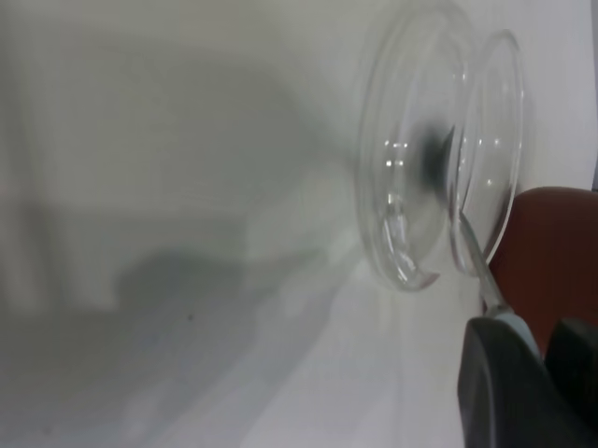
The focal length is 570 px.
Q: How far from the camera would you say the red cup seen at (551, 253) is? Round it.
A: About 28 cm from the camera.
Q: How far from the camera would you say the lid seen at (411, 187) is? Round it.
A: About 19 cm from the camera.
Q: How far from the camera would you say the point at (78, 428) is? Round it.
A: About 9 cm from the camera.
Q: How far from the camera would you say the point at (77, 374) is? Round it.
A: About 9 cm from the camera.
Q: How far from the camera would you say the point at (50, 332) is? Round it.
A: About 8 cm from the camera.
